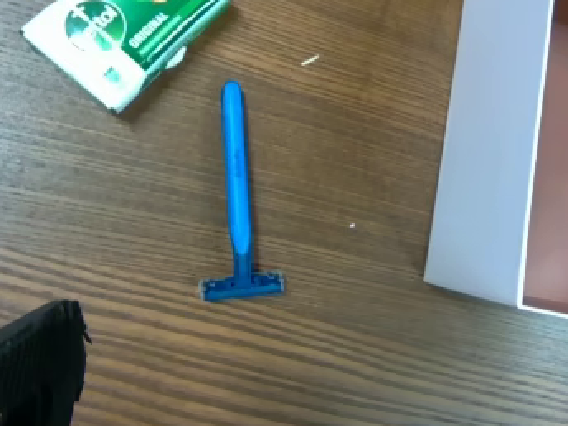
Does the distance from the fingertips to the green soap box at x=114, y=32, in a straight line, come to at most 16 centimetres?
no
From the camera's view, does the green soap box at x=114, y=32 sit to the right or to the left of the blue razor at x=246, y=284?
left
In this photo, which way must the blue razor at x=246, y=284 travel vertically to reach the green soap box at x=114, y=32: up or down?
up
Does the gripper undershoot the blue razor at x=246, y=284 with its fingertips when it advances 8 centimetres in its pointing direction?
yes
